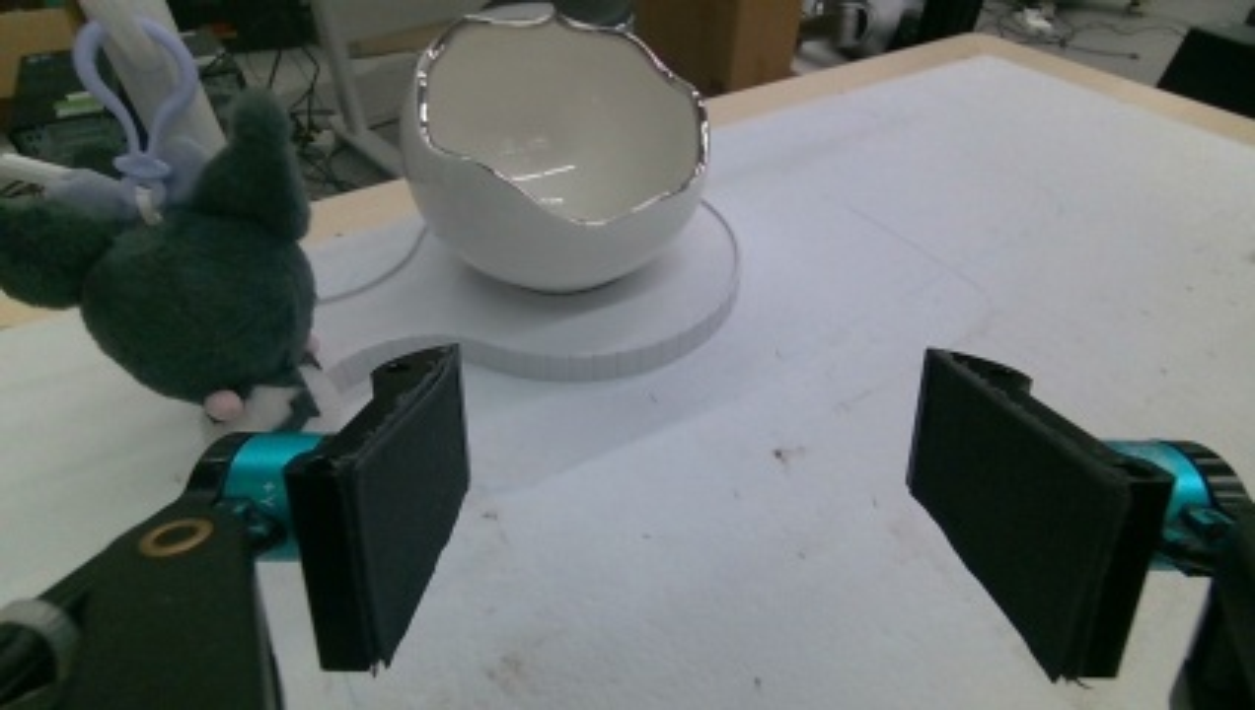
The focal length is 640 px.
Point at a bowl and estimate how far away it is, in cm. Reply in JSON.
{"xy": [554, 155], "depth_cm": 33.3}
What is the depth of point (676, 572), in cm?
21.5
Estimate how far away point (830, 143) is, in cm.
46.3
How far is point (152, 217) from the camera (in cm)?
18.8
